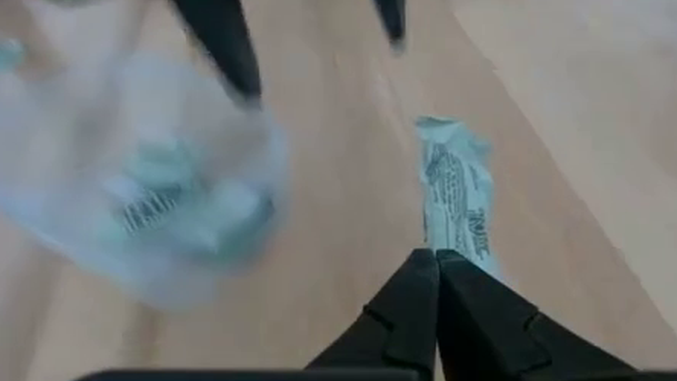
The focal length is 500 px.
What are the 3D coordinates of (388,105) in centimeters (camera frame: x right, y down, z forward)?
(2.9, -4.9, 28.6)

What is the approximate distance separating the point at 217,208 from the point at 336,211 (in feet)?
0.178

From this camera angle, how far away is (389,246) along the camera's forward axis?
0.692ft

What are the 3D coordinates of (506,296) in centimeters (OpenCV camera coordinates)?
(2.8, 1.7, 7.9)

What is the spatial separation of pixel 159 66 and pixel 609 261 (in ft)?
1.014

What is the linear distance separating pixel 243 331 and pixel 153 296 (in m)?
0.045

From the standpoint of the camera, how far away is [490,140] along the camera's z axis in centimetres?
25.1

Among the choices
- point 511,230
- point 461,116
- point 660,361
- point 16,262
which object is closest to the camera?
point 660,361

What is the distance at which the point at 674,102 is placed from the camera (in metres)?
0.253

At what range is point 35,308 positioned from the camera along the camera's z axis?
0.214 metres

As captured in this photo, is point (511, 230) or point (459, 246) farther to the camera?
point (511, 230)

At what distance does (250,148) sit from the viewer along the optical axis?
0.274 m

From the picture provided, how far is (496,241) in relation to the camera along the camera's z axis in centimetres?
20.4

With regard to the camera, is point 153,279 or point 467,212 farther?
point 153,279

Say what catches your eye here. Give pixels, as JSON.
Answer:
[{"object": "sachet", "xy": [442, 241]}]

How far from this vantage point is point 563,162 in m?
0.232

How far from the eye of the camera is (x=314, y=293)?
199 millimetres

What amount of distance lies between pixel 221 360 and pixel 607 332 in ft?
0.455
